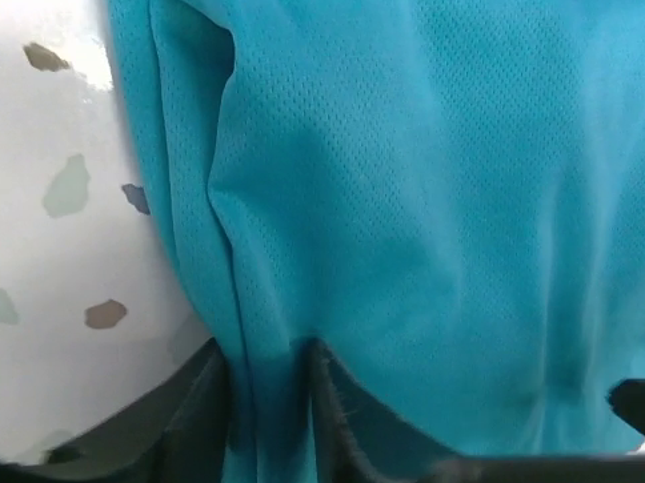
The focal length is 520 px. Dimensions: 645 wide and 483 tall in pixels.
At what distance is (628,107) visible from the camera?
0.543ft

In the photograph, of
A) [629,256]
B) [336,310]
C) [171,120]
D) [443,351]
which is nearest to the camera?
[171,120]

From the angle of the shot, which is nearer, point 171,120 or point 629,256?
point 171,120

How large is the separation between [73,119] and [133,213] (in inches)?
1.02

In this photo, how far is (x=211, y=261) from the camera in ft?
0.417

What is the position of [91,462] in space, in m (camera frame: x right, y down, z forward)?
(-0.029, 0.028, 0.063)

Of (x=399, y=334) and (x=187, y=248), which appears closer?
(x=187, y=248)

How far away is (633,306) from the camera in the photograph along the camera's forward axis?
7.89 inches

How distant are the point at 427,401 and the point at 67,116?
0.134 metres

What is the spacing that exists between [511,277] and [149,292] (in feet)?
0.359

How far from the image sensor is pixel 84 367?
131 mm

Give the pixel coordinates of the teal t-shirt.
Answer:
(436, 178)

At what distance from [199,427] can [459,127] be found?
10.2 cm

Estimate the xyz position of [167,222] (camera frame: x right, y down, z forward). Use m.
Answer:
(-0.039, -0.005, 0.129)

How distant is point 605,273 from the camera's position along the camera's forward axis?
18.7 centimetres

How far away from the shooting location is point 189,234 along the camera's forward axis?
0.412 feet

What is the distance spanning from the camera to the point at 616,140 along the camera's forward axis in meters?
0.168

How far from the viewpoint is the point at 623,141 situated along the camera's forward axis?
0.170m
